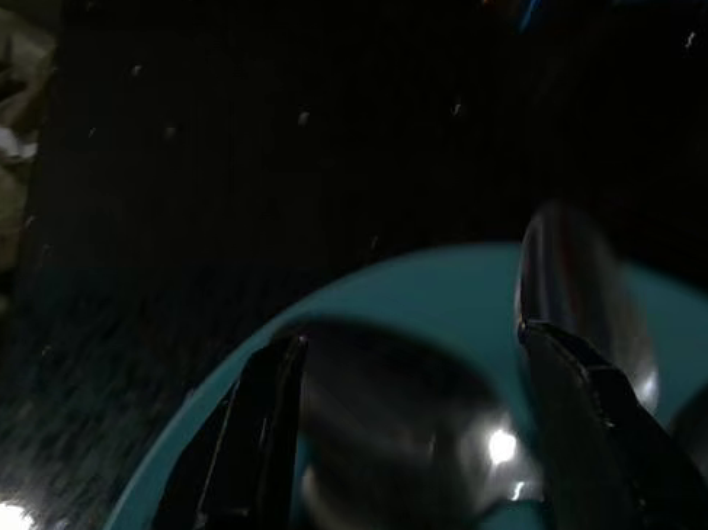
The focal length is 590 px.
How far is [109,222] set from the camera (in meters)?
0.19

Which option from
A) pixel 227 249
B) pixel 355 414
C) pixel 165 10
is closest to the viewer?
pixel 355 414

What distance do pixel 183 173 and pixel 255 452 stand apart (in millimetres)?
151

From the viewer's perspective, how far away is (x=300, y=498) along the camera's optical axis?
12.5cm

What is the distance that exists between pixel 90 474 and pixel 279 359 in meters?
0.08

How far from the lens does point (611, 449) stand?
75 mm

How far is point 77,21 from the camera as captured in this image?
244 mm

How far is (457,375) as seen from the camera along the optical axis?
13.8cm

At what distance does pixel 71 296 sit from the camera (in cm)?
17.1

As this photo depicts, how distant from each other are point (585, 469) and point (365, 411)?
2.21 inches

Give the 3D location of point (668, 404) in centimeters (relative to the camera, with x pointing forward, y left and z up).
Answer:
(15.4, -8.3, -3.7)

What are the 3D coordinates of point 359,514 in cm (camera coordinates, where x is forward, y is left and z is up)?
(12.2, -0.1, -5.1)

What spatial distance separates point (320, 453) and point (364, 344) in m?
0.03

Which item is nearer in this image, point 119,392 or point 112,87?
point 119,392

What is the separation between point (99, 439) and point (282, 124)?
13.4 centimetres

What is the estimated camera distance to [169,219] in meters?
0.19

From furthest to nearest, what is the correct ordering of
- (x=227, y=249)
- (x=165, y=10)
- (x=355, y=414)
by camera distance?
(x=165, y=10) → (x=227, y=249) → (x=355, y=414)

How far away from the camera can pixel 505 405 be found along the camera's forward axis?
0.450ft

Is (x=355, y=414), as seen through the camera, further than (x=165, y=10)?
No

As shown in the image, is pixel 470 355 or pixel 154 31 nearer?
pixel 470 355

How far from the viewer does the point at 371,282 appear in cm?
15.7

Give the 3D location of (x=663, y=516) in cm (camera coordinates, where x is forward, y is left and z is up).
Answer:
(6.6, -3.5, -2.8)

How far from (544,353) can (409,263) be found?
6.0 cm
